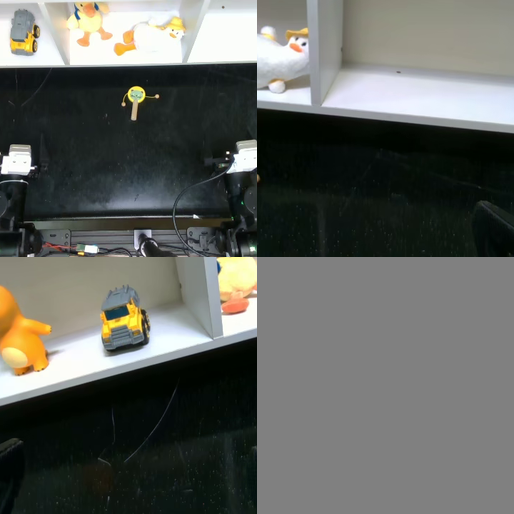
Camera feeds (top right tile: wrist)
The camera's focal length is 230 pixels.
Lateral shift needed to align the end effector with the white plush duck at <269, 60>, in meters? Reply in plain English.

Measured left/right from the fingertips, the white plush duck at <269, 60> sits 0.130 meters left.

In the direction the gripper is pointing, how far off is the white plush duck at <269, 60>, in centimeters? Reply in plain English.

The forward offset of the white plush duck at <269, 60> from the gripper's fingertips along the gripper's pointing direction is 25.2 centimeters.

